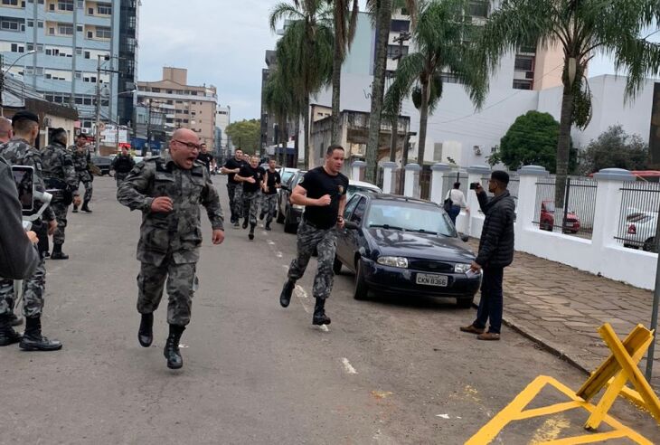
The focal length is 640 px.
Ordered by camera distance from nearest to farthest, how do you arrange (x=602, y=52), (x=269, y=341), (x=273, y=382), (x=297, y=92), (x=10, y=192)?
1. (x=10, y=192)
2. (x=273, y=382)
3. (x=269, y=341)
4. (x=602, y=52)
5. (x=297, y=92)

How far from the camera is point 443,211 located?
33.9ft

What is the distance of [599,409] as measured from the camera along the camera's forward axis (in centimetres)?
478

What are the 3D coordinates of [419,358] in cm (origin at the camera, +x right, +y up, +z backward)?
(88, -133, -627)

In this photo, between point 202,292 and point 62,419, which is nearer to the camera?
point 62,419

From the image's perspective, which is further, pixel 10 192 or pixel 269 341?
pixel 269 341

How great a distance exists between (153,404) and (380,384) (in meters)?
1.87

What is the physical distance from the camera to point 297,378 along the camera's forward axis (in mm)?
5309

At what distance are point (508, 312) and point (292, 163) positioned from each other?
71.6 meters

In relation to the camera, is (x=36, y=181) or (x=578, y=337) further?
(x=578, y=337)

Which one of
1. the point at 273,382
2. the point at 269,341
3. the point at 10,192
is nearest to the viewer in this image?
the point at 10,192

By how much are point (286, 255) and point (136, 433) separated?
875 centimetres

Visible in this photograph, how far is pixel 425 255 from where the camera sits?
27.9ft

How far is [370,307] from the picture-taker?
850 cm

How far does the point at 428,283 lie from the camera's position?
27.6 ft

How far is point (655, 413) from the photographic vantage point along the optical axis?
481 centimetres

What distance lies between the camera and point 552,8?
16.6 metres

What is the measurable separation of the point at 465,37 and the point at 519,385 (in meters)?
22.6

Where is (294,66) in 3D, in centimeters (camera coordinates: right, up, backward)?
(-191, 835, -3428)

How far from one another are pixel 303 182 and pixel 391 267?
6.53 ft

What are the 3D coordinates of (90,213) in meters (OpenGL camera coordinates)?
(-6.83, 0.25, -18.28)

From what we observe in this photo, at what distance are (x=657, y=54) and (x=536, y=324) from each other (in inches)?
447

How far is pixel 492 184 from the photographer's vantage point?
7.26m
